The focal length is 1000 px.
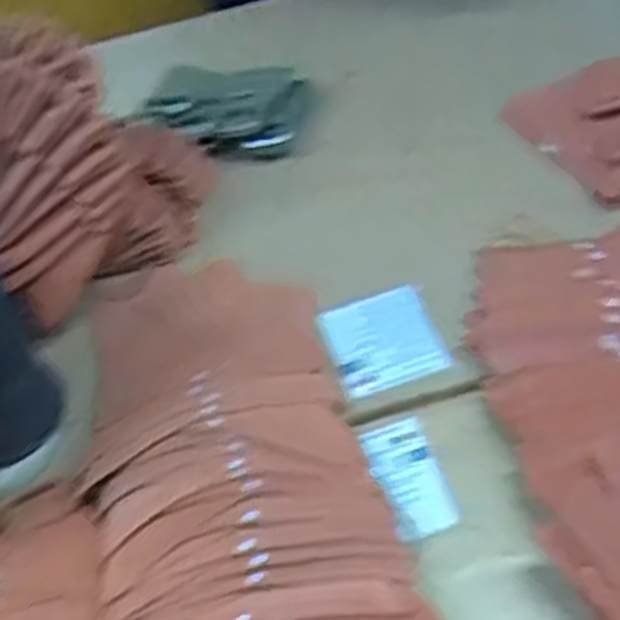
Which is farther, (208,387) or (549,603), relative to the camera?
(208,387)

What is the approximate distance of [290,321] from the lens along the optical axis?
2.387 ft

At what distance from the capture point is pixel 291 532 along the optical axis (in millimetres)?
575

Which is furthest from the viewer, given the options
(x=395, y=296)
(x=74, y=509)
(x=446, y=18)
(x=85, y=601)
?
(x=446, y=18)

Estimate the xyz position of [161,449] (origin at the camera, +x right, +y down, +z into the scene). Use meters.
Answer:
(-0.091, 0.086, 0.629)

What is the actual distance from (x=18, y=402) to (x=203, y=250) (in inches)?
8.02

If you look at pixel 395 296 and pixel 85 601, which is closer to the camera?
pixel 85 601

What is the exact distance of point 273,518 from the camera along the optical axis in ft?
1.904

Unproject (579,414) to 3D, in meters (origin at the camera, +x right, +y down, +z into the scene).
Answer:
(0.163, 0.063, 0.596)

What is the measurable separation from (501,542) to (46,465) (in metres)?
0.297

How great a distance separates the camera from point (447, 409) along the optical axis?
66.3 cm

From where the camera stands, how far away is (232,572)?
1.833ft

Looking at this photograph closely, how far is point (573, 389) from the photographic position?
614 mm

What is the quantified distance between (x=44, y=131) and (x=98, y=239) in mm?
83

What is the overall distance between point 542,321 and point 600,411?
94mm

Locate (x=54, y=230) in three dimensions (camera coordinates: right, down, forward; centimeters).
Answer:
(-17.7, -5.5, 72.1)

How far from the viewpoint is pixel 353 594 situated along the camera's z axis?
1.806 ft

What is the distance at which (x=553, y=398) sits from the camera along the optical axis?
2.028 feet

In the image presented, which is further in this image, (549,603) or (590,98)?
(590,98)

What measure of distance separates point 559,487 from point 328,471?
14.0 cm

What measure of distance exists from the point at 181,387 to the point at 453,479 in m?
0.187

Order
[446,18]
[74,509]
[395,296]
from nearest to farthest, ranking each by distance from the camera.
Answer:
1. [74,509]
2. [395,296]
3. [446,18]

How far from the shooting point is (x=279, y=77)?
862mm
